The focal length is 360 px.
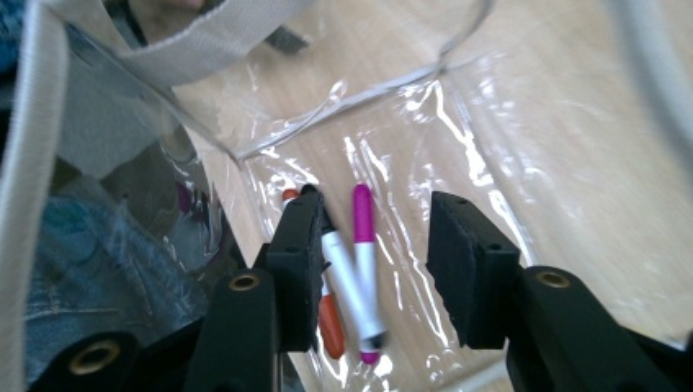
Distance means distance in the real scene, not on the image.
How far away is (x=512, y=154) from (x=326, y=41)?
19.2cm

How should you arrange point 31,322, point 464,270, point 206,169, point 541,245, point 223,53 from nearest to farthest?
point 464,270 < point 223,53 < point 31,322 < point 541,245 < point 206,169

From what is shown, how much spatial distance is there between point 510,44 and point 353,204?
202mm

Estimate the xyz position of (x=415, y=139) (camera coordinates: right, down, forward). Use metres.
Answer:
(0.059, -0.048, 0.302)

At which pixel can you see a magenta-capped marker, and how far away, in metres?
[363,244], 0.273 metres

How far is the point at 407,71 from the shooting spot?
0.314 metres

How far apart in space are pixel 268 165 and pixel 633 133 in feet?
1.002

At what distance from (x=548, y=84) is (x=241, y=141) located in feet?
0.888

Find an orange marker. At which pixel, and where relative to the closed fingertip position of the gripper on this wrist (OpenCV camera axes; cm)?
[329, 324], offset (-2.1, 9.0, 15.5)

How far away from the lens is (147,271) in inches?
12.56

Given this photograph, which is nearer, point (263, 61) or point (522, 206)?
point (522, 206)

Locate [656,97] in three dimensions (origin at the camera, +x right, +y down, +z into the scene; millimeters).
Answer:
(261, -83, 297)

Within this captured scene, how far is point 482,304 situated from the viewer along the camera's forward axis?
0.075 metres

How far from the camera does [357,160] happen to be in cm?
30.1

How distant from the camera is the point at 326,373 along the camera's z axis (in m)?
0.270

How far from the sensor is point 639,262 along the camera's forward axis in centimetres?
27.3

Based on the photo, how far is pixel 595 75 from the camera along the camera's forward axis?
0.304 metres

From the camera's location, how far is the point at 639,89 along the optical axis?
299mm

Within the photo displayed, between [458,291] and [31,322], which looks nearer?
[458,291]
